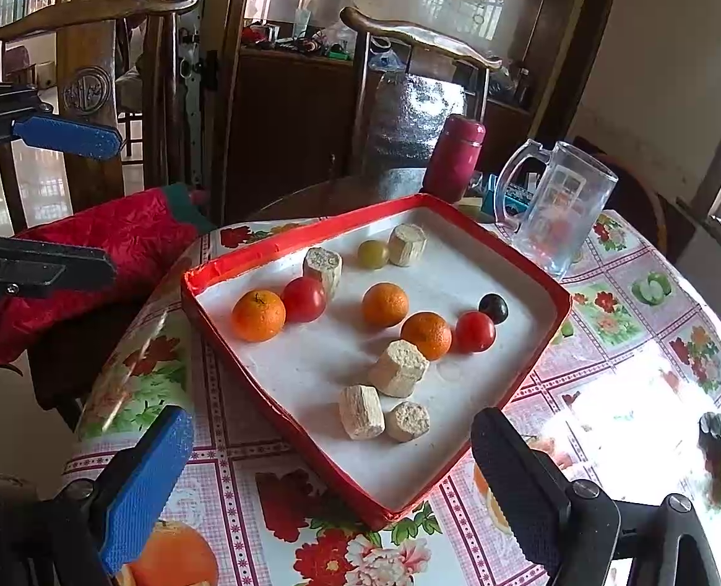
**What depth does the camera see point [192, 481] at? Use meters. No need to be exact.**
I'd say 0.17 meters.

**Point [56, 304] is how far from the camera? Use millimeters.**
That's 447 millimeters.

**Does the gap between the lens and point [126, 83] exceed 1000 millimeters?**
Yes

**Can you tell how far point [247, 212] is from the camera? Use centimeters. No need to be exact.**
Around 134 centimeters.

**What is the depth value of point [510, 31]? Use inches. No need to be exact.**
Point [510, 31] sits about 52 inches away.

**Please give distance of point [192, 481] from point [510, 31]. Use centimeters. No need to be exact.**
About 190 centimeters, straight-line.

